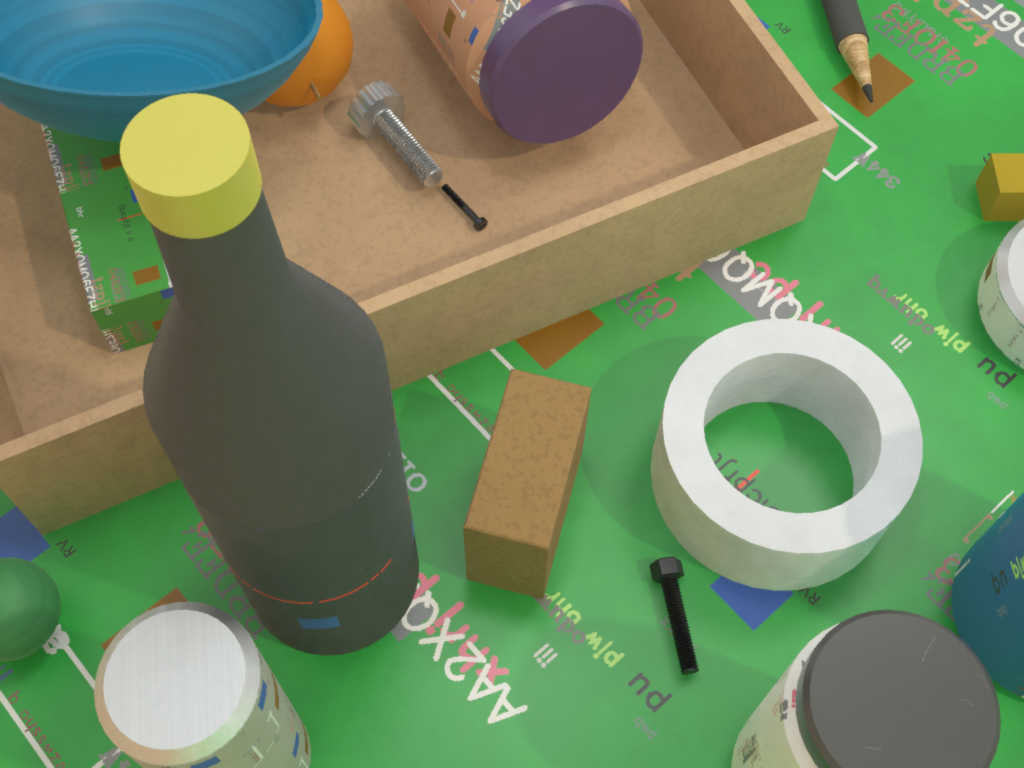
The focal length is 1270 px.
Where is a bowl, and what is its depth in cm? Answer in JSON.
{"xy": [145, 56], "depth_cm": 62.1}
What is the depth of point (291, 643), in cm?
53.9
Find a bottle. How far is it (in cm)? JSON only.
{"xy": [269, 393], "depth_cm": 35.9}
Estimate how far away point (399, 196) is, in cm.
65.3
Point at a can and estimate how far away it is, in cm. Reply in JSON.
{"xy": [195, 694], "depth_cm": 40.3}
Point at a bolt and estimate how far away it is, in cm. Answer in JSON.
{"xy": [466, 209], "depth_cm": 64.3}
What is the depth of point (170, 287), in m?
0.58
